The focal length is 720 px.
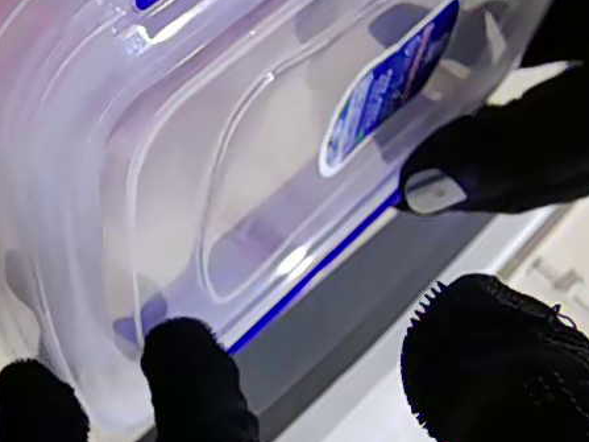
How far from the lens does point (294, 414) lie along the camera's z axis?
1.738 ft

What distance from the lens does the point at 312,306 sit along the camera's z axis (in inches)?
23.31

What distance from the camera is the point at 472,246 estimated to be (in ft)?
2.226

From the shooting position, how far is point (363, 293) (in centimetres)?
61.3

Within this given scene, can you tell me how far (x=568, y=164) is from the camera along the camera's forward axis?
0.191 m

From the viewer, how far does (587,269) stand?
27.59 inches

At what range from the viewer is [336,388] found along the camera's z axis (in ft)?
1.822

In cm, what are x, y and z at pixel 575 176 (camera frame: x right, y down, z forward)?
(6.9, -1.1, 19.5)

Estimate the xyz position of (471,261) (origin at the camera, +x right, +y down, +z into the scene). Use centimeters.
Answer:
(15.2, 3.8, 67.0)

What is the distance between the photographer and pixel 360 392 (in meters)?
0.557

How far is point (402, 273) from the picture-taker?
2.087 ft
